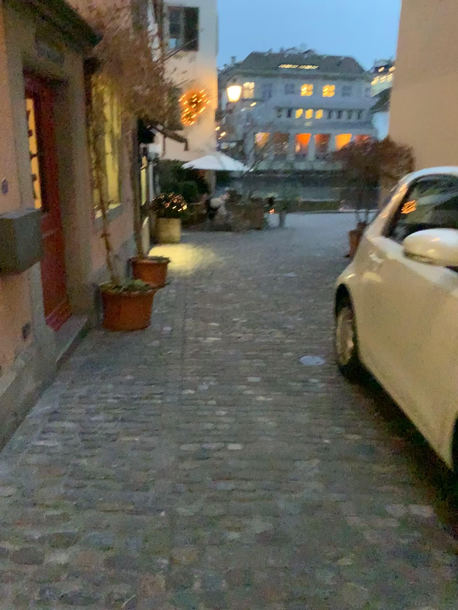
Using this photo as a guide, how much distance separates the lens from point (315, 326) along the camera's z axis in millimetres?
4559

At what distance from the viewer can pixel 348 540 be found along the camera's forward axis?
6.21 feet

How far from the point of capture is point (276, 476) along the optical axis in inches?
90.5

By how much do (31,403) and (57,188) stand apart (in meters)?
1.89

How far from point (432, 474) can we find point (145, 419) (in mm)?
1497

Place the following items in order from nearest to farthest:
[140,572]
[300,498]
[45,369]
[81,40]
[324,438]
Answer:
[140,572] < [300,498] < [324,438] < [45,369] < [81,40]

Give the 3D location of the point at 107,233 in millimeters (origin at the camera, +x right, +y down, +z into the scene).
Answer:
(-1164, -625, 4848)

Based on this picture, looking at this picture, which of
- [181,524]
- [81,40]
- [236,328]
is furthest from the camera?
[236,328]

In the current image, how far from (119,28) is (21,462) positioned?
3.23m

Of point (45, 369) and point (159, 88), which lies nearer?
point (45, 369)

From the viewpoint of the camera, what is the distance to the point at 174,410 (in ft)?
9.62

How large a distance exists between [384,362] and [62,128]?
3.02 metres

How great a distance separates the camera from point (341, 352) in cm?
358

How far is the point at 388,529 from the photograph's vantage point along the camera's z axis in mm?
1978

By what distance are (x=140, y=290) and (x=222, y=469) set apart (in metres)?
2.77

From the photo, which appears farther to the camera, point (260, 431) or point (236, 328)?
point (236, 328)

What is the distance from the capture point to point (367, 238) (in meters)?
3.17

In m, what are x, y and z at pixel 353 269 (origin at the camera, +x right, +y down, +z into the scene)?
(0.85, -0.20, 3.41)

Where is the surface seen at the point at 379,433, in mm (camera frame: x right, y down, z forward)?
(829, 742, 2754)

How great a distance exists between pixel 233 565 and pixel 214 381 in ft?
5.44

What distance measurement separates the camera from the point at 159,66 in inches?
174

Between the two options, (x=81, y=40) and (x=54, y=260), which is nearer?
(x=81, y=40)

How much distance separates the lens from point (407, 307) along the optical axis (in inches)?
93.2
